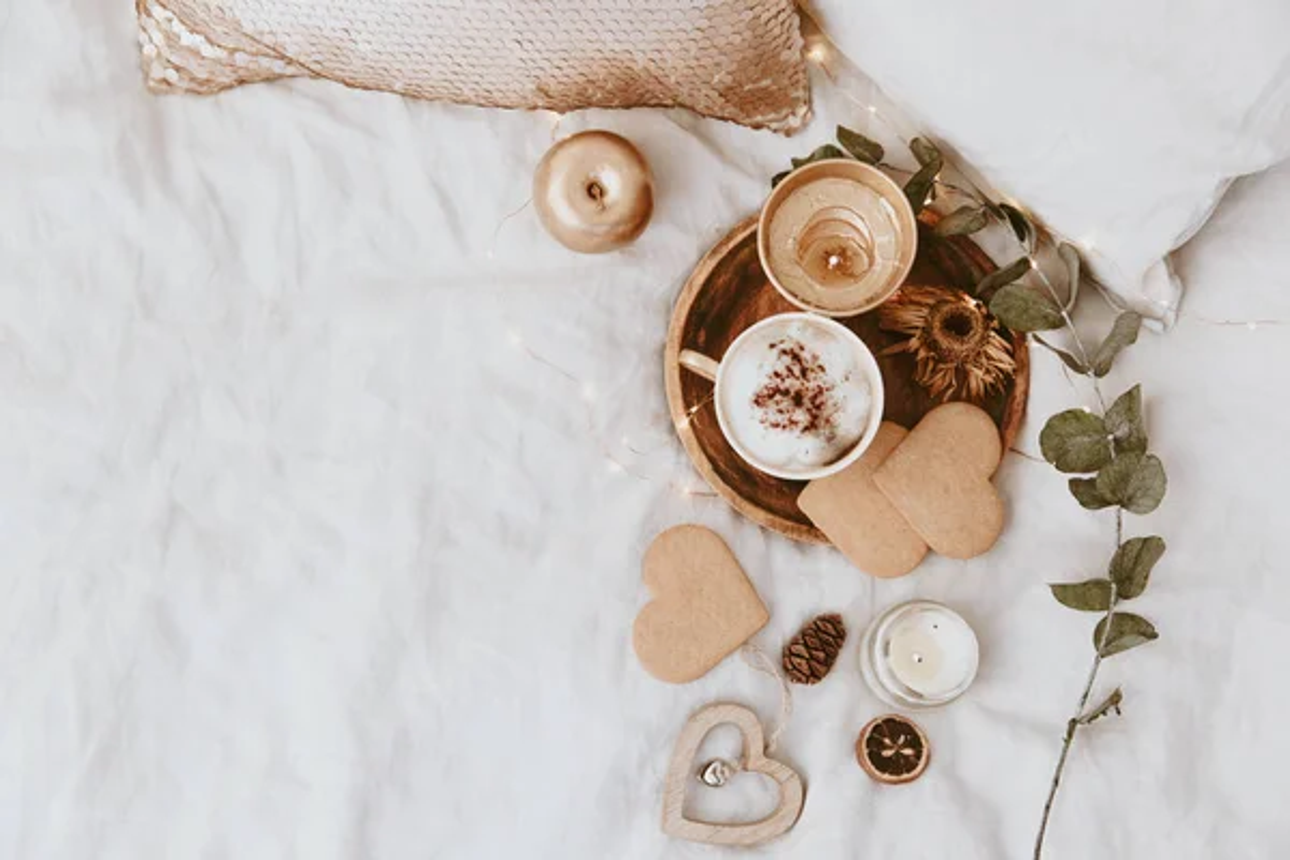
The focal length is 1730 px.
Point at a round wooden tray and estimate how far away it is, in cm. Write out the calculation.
Pixel: (757, 299)
Edges: (667, 398), (1024, 338)
Apparent span = √((1024 - 667)² + (398 - 338)²) = 362 px
Actual span ≈ 20.5 cm
Depth = focal length × actual span / apparent span = 1730 × 20.5 / 362 = 98.0 cm
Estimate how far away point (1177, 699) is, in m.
0.946
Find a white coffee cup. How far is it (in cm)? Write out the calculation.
Pixel: (738, 357)
Edges: (680, 357), (880, 418)
Apparent span = √((880 - 680)² + (418 - 357)²) = 209 px
Actual span ≈ 11.5 cm
Depth = focal length × actual span / apparent span = 1730 × 11.5 / 209 = 95.2 cm
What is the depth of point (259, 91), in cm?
98.5
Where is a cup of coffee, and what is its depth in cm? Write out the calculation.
Pixel: (796, 394)
Edges: (680, 357), (880, 422)
Apparent span = √((880 - 680)² + (422 - 357)²) = 210 px
Actual span ≈ 11.5 cm
Depth = focal length × actual span / apparent span = 1730 × 11.5 / 210 = 94.7 cm
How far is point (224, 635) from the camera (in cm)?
96.7
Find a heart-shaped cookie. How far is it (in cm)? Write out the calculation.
Pixel: (693, 605)
Edges: (680, 682), (706, 529)
Apparent span = √((706 - 680)² + (682 - 529)²) = 155 px
Actual span ≈ 8.7 cm
Depth = focal length × actual span / apparent span = 1730 × 8.7 / 155 = 97.1 cm
